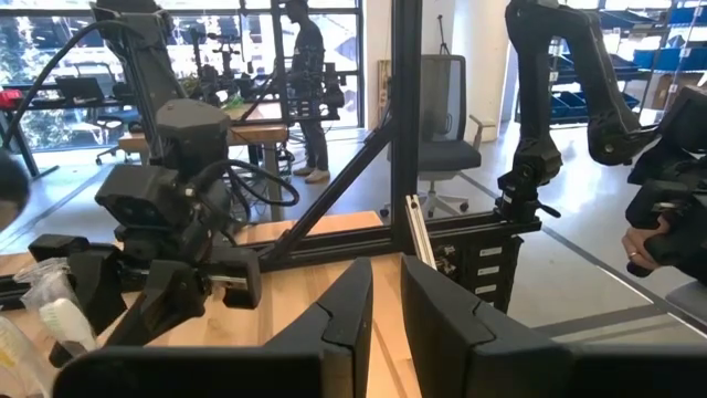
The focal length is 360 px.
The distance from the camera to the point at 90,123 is 140.8 inches.
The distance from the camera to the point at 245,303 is 11.7 inches.
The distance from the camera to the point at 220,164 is 12.5 inches.
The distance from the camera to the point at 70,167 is 149.3 inches.
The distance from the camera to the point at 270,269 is 23.0 inches.
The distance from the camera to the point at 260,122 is 74.2 inches.
